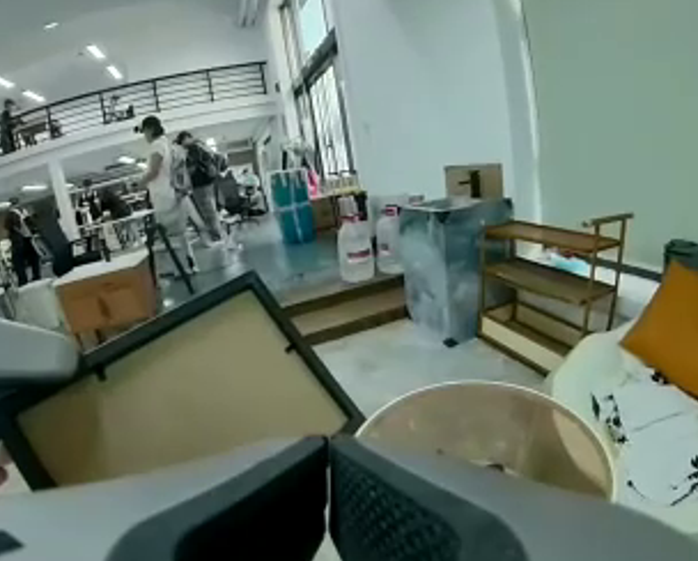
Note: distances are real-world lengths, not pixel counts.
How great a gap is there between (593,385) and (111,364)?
4.660ft

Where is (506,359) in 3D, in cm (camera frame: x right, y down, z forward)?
(84.5, 42.8, 175.8)

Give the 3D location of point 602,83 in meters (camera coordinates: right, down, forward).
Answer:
(1.256, -0.955, 1.350)

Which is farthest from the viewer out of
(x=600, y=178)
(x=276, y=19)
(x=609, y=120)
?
(x=276, y=19)

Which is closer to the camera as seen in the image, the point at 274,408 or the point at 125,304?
the point at 274,408

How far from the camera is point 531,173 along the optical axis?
6.189ft

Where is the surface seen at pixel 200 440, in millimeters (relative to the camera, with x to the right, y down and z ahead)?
(-97, 106, 207)

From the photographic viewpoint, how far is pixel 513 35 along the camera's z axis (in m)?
1.632

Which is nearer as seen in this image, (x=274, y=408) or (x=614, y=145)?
(x=274, y=408)

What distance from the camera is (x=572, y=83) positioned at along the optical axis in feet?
4.933

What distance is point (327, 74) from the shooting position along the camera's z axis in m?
4.712

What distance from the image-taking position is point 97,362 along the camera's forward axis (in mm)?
175

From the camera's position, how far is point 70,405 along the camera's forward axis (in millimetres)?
162

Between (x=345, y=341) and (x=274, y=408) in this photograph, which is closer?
(x=274, y=408)

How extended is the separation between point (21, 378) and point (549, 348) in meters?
1.784

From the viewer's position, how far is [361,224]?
2631 mm

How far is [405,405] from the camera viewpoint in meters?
0.960

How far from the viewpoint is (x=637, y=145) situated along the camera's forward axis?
1.302 m

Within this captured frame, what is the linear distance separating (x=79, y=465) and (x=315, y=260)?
122.03 inches

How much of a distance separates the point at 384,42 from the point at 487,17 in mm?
1261

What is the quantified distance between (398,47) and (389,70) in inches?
9.82

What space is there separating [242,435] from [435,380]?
1.632 m

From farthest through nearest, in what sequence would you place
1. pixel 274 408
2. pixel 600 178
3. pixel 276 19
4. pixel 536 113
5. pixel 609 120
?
pixel 276 19 > pixel 536 113 > pixel 600 178 > pixel 609 120 > pixel 274 408
